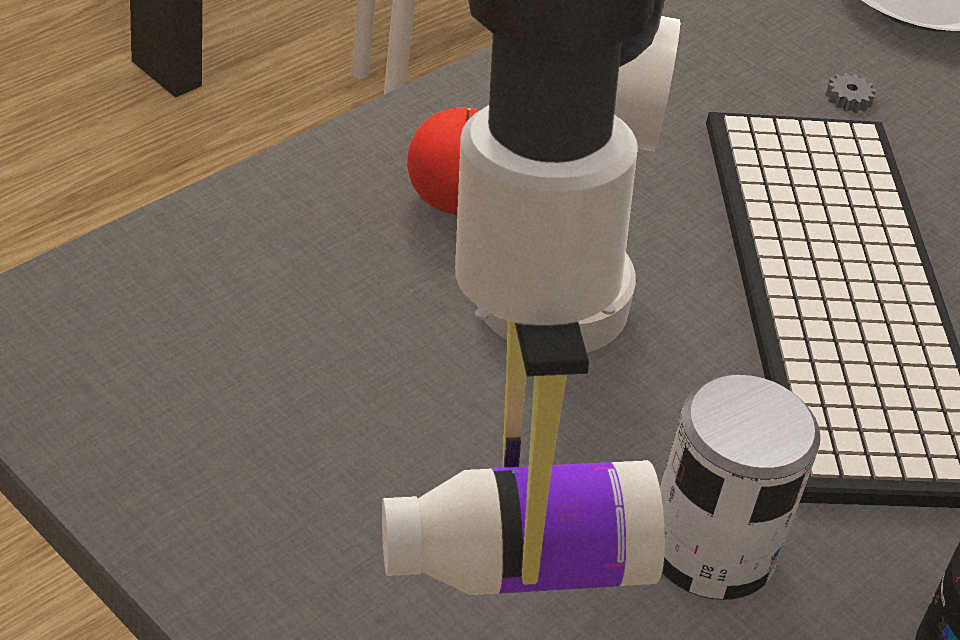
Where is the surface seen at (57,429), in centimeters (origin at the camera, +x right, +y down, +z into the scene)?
(-24.2, 6.3, 102.7)

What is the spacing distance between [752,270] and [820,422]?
0.452 ft

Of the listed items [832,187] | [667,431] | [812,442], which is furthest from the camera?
[832,187]

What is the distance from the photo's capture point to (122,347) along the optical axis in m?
1.08

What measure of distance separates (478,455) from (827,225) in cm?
32.0

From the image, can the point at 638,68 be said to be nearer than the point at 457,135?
Yes

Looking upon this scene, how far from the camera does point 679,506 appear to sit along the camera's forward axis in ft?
3.15

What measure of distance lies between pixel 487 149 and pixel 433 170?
0.58 metres

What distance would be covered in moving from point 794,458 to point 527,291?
371 millimetres

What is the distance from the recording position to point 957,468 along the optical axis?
106.3 centimetres

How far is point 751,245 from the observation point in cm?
119.3

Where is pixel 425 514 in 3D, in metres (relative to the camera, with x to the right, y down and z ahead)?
(-0.021, 0.074, 0.686)

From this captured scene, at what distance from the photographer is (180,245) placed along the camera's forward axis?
3.772 ft

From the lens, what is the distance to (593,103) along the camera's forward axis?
564 millimetres

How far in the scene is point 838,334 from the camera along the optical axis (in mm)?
1135

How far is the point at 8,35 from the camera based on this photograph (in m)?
2.79

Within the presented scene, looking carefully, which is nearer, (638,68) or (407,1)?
(638,68)
